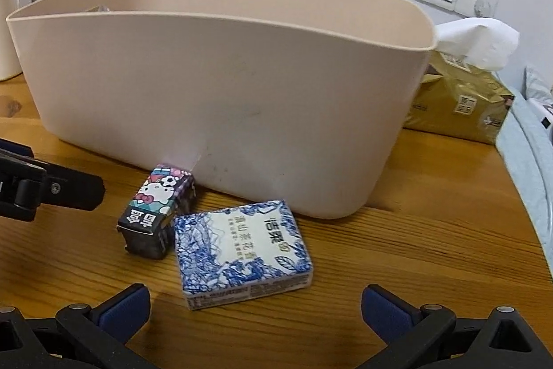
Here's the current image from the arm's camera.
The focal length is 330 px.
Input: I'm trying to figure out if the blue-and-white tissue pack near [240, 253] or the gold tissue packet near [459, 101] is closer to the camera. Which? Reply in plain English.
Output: Looking at the blue-and-white tissue pack near [240, 253] and the gold tissue packet near [459, 101], the camera sits closer to the blue-and-white tissue pack.
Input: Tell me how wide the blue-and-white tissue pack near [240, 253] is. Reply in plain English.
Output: The physical width of the blue-and-white tissue pack near [240, 253] comes out to 0.063 m.
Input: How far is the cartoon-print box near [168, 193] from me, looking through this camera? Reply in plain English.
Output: Looking through the camera, the cartoon-print box near [168, 193] is about 0.184 m away.
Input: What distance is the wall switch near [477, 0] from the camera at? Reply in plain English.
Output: Seen from the camera, the wall switch near [477, 0] lies at a depth of 0.430 m.
